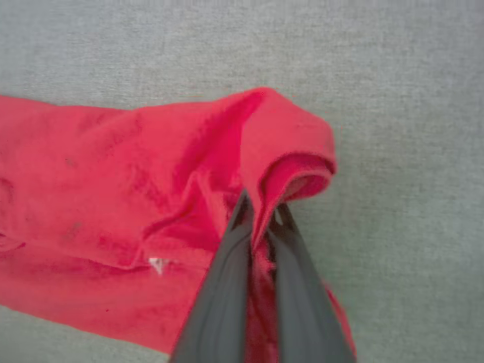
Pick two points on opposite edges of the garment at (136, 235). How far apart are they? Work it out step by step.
Real size ≈ 14.6 cm
Edge pixels: (136, 109), (136, 343)
Size in the image = 343 - 109 = 234 px
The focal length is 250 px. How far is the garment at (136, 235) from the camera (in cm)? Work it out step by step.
Distance = focal length × real size / size in the image = 250 × 14.6 / 234 = 15.6 cm
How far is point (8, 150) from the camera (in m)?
0.166
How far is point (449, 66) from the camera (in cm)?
12.3
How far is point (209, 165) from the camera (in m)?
0.138
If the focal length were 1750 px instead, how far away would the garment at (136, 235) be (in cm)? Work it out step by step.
Distance = focal length × real size / size in the image = 1750 × 14.6 / 234 = 109.2 cm
